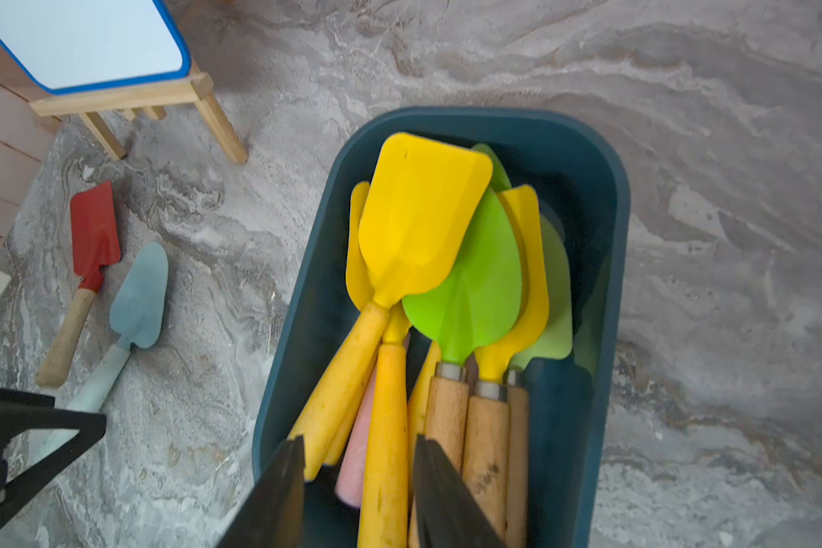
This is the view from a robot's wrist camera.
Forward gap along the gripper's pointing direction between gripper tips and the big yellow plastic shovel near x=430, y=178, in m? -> 0.151 m
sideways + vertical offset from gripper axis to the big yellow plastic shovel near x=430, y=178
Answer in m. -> Right by 0.040 m / up by 0.030 m
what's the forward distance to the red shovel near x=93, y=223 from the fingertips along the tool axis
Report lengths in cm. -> 29.9 cm
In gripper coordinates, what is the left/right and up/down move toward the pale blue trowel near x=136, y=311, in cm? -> Left by 21.5 cm / down by 10.7 cm
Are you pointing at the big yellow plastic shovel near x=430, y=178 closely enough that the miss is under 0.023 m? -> No
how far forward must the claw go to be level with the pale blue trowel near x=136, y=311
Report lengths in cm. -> 21.5 cm
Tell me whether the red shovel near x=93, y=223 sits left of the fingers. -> Yes
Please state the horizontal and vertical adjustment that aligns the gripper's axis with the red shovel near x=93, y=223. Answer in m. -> Left by 0.297 m / down by 0.058 m
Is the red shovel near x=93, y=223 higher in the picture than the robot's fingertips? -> Yes
